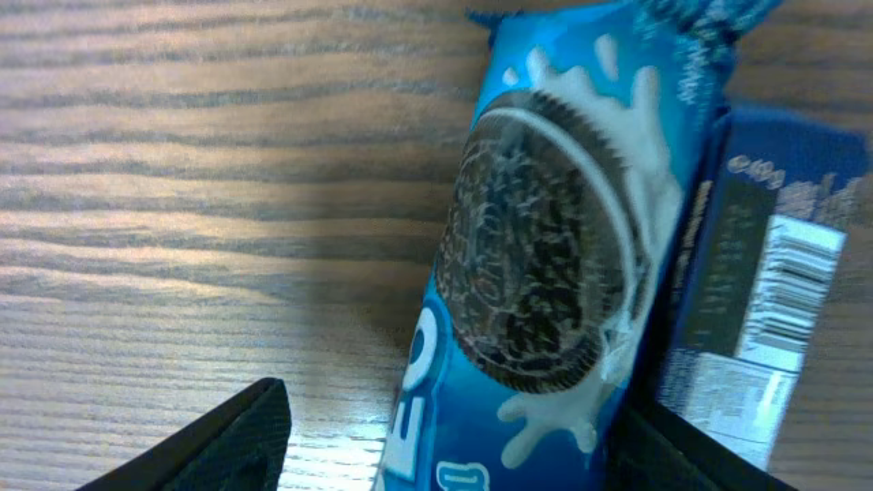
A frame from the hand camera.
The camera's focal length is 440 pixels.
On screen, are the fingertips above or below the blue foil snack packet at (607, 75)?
The fingertips appear below the blue foil snack packet at (607, 75) in the picture.
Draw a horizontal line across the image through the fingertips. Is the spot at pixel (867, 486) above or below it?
In the image, the spot at pixel (867, 486) is below the fingertips.
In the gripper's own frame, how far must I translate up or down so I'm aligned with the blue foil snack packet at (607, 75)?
Move 6.5 centimetres up.
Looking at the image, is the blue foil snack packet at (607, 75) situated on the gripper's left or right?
The answer is right.
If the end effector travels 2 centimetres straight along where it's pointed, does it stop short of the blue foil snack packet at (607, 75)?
no
